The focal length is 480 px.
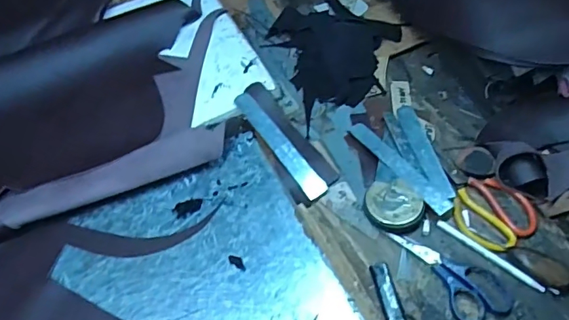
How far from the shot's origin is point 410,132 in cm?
70.0

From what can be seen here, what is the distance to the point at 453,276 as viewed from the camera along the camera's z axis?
0.571m

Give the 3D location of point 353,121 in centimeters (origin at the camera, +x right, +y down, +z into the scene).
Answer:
(10.5, -5.9, 73.2)

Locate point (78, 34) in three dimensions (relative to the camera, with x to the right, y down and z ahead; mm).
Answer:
(-334, -205, 798)

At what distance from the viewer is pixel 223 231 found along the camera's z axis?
2.046ft

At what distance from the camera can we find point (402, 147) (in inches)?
26.81

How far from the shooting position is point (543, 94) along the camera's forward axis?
0.714m

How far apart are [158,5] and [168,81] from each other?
16.1 cm

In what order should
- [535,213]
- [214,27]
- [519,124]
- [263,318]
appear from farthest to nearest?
[214,27], [519,124], [535,213], [263,318]

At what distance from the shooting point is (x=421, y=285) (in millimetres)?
577

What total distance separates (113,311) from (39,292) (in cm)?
9.9

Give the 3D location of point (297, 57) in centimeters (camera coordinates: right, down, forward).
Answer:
(2.1, -17.1, 80.1)

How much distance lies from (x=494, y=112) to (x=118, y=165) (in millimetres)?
547

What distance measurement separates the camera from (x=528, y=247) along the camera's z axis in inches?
23.40

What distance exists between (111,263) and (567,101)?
678 millimetres

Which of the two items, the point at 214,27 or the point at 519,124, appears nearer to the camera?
the point at 519,124

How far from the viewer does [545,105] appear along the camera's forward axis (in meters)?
0.706

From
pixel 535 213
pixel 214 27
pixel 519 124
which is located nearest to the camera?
pixel 535 213

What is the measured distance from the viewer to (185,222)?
64.2 cm

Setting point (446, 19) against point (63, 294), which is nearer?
point (63, 294)

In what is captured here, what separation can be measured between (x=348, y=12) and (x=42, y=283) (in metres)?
0.644

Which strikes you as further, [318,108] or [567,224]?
[318,108]

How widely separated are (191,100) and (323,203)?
0.838 feet
